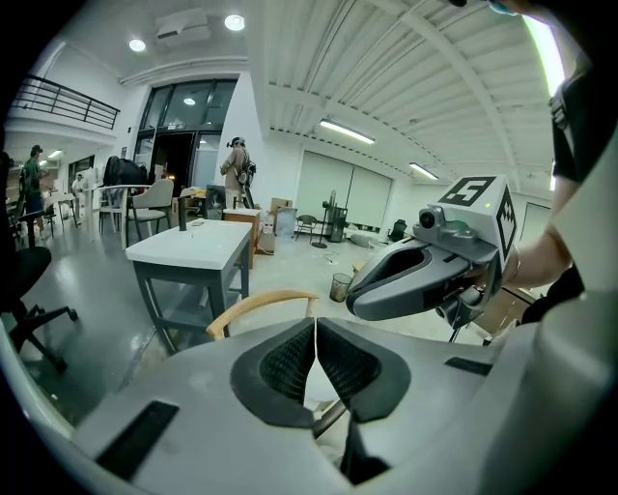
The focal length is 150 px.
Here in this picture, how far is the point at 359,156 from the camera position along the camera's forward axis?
13.834 ft

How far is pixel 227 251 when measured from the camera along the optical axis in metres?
0.518

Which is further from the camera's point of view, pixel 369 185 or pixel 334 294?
pixel 369 185

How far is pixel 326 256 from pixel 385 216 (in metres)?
3.532

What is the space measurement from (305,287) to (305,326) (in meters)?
1.771

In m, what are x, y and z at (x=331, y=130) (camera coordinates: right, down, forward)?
(0.471, -2.886, 3.015)

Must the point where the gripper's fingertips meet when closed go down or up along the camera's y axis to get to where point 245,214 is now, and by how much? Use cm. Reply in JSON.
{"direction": "up", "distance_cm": 46.7}

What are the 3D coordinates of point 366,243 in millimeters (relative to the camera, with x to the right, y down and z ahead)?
(1617, -122, 4231)

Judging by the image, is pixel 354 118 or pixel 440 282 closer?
pixel 440 282

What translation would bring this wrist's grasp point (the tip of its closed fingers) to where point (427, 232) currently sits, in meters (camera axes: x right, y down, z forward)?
(0.115, -0.069, 0.022)

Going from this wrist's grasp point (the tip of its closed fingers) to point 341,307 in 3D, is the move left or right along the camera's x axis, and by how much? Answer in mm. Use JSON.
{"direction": "right", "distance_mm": 311}

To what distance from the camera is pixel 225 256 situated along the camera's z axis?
477mm

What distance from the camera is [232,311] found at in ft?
1.190

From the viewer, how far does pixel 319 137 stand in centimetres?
358.3

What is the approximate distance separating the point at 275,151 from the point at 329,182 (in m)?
1.839

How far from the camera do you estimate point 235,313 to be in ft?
1.202

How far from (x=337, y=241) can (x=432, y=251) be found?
14.074ft

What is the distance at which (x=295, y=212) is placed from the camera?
3.791 meters

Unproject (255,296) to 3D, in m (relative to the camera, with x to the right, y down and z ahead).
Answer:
(-0.183, 0.158, 0.438)

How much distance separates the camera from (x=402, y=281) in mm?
104

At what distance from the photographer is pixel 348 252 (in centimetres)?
355.1

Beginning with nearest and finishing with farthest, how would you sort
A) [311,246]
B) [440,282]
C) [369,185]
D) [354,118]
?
[440,282]
[354,118]
[311,246]
[369,185]

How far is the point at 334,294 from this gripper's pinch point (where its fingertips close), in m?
1.650

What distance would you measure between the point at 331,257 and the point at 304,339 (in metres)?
3.004

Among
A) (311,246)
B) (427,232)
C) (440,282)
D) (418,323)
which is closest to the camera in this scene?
(440,282)

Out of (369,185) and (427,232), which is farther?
(369,185)

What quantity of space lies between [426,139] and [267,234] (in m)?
4.240
